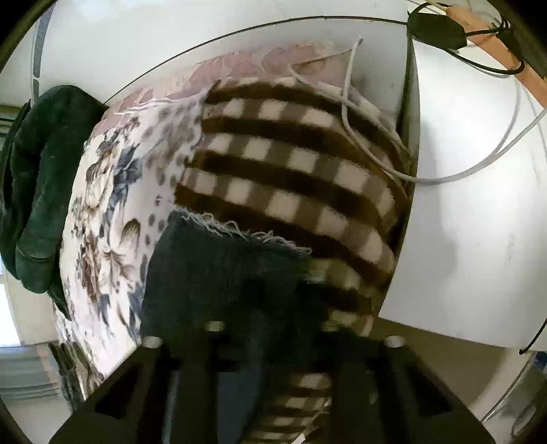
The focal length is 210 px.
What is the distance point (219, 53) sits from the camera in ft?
0.88

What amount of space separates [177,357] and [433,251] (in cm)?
16.6

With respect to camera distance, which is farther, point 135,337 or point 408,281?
point 135,337

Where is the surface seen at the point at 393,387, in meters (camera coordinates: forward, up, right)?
(0.045, -0.051, 0.039)

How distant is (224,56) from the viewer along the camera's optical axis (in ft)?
0.86

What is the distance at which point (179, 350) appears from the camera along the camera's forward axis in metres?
0.06

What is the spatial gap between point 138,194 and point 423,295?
32.4 cm

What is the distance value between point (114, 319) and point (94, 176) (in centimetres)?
32.0

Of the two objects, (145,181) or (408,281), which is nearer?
(408,281)

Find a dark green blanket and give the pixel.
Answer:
(34, 177)

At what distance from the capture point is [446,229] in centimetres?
11.9

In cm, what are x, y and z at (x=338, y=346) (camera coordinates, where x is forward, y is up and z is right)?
(6.8, -4.4, 2.5)

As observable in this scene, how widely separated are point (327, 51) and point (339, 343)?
0.30 m

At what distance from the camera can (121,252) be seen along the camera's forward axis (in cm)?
24.1

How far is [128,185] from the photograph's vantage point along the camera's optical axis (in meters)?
0.26

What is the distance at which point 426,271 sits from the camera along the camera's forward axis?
122 millimetres

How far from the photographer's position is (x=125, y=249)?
237 mm

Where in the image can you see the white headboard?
[171, 44]

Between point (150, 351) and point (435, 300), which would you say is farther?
point (435, 300)

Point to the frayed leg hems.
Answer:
(239, 236)
